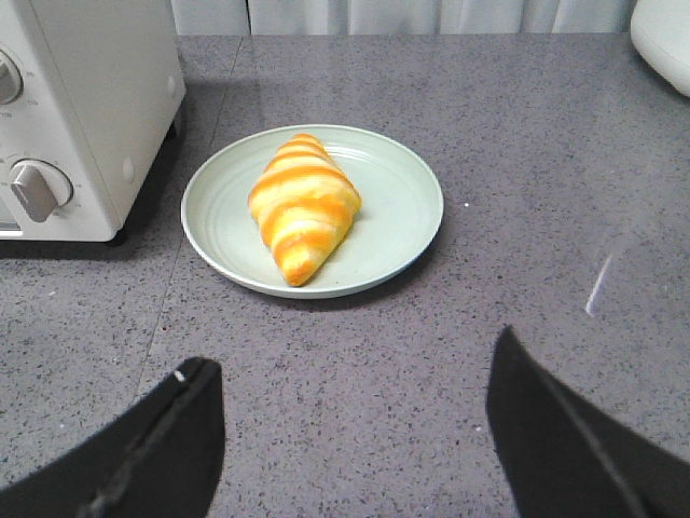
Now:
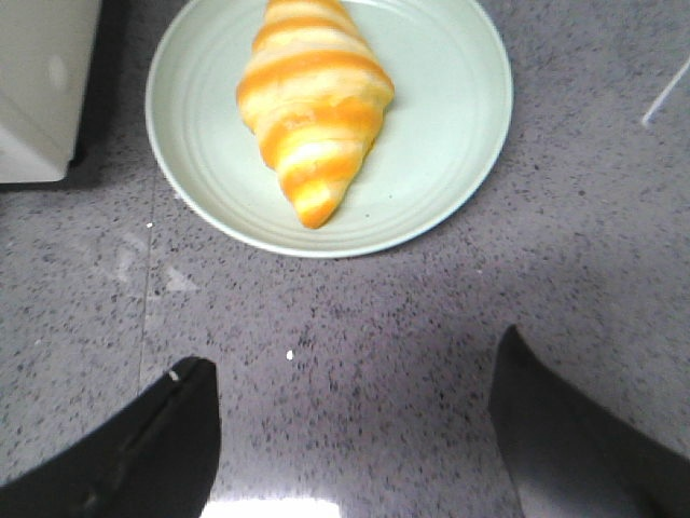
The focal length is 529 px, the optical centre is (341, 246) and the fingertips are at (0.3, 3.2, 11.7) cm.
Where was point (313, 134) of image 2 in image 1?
[300, 215]
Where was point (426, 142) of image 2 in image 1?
[383, 240]
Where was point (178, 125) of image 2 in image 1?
[202, 220]
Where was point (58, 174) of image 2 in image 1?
[111, 235]
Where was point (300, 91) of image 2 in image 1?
[294, 187]
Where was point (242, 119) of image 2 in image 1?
[250, 212]
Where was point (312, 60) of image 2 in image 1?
[304, 170]
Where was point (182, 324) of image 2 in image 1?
[181, 350]
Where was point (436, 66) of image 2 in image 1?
[392, 197]
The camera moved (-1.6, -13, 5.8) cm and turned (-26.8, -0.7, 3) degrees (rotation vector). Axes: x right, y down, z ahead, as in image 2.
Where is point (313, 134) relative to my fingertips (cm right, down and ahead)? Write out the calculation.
In image 1: (300, 215)
Lens distortion: small
Without the rotation = (300, 215) rotated by (26.8, 0.7, -3) degrees = (292, -58)
Parallax in y = -58 - 134 = -192 px
Pixels from centre = -58 - 246 = -304 px
Depth = (focal length * move down - pixels from centre * move ahead) / parallax = (529 * (-13) - (-304) * 5.8) / (-192) = (-6877 - (-1763.2)) / (-192) = -5113.8 / (-192) = 26.6 cm
Right of the camera = (x - centre x) * depth / focal length = (313 - 341) * 26.6 / 529 = -1.4 cm
Down from the camera = (y - centre y) * depth / focal length = (134 - 246) * 26.6 / 529 = -5.6 cm
From the fingertips = (right, down, depth) - fingertips = (-1.4, -5.6, 26.6) - (0.3, 3.2, 11.7) = (-1.7, -8.8, 14.9) cm
Is that point where the fingertips would close? no
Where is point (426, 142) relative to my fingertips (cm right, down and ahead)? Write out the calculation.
In image 1: (383, 240)
Lens distortion: small
Without the rotation = (383, 240) rotated by (26.8, 0.7, -3) degrees = (388, -32)
Parallax in y = -32 - 142 = -174 px
Pixels from centre = -32 - 246 = -278 px
Depth = (focal length * move down - pixels from centre * move ahead) / parallax = (529 * (-13) - (-278) * 5.8) / (-174) = (-6877 - (-1612.4)) / (-174) = -5264.6 / (-174) = 30.3 cm
Right of the camera = (x - centre x) * depth / focal length = (426 - 341) * 30.3 / 529 = 4.9 cm
Down from the camera = (y - centre y) * depth / focal length = (142 - 246) * 30.3 / 529 = -6.0 cm
From the fingertips = (right, down, depth) - fingertips = (4.9, -6.0, 30.3) - (0.3, 3.2, 11.7) = (4.6, -9.2, 18.6) cm
Is that point where the fingertips would close? no
